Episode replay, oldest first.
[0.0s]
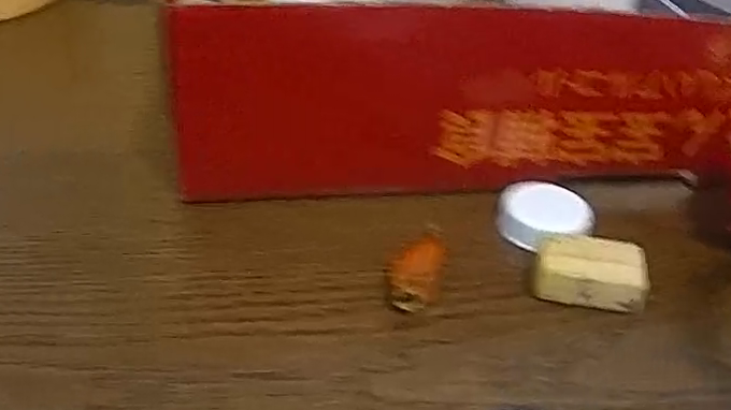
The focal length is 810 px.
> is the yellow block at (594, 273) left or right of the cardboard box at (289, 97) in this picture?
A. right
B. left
A. right
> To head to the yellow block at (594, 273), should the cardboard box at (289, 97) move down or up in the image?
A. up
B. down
B. down
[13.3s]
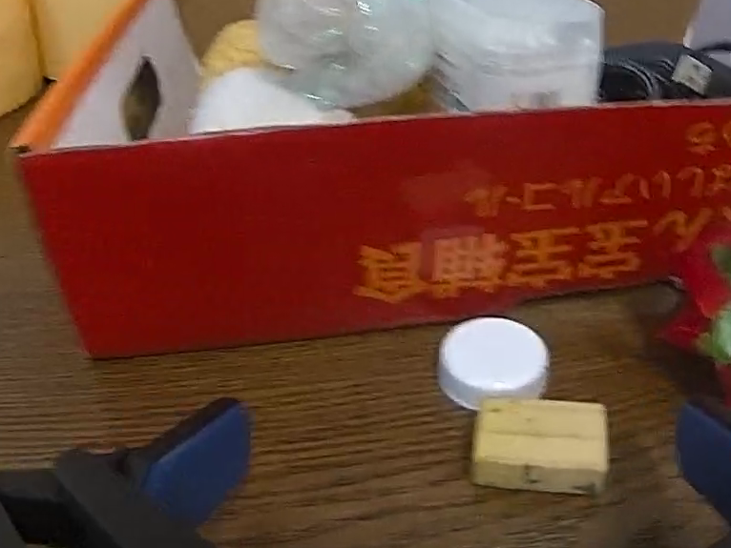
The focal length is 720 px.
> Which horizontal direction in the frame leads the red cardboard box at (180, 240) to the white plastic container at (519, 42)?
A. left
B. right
B. right
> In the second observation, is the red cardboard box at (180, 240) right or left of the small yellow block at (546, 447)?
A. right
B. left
B. left
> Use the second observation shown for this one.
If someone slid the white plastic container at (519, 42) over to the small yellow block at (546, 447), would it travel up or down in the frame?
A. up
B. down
B. down
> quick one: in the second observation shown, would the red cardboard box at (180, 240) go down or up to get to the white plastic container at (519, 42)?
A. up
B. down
A. up
